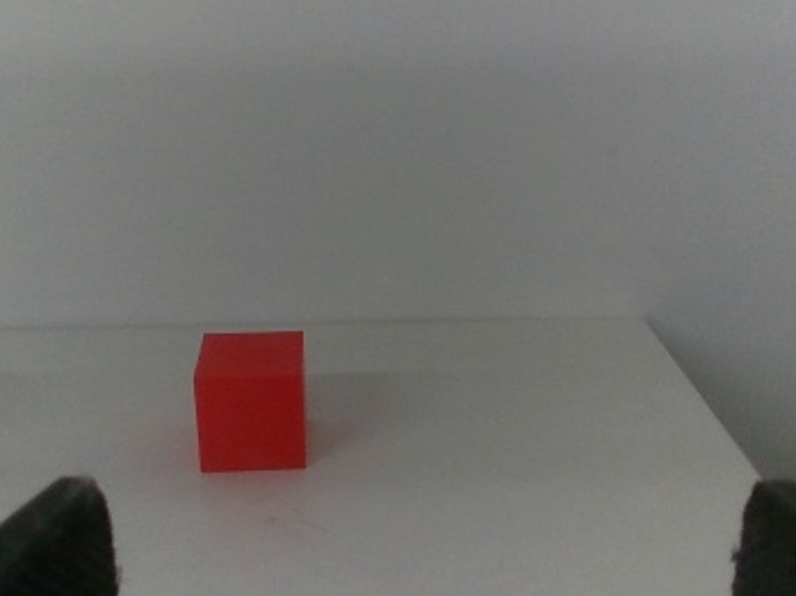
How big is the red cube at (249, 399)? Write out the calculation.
Actual size ≈ 6.9 cm
Edges: (247, 331), (252, 471)
Size in the image = √((252 - 247)² + (471 - 331)²) = 140 px
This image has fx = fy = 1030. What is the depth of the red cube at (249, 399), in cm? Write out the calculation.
Depth = focal length · actual size / size in the image = 1030 · 6.9 / 140 = 50.8 cm
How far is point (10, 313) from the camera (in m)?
0.665
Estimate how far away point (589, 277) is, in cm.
67.2
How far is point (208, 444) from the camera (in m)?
0.492
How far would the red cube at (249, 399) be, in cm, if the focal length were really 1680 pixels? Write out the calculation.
Depth = focal length · actual size / size in the image = 1680 · 6.9 / 140 = 82.8 cm
